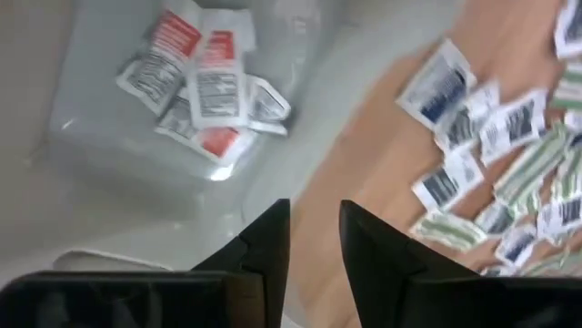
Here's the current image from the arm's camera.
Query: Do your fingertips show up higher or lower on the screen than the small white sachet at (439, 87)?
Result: lower
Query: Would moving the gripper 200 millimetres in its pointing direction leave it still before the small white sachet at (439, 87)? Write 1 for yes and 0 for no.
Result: 0
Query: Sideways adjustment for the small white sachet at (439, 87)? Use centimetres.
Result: right by 9.1 centimetres
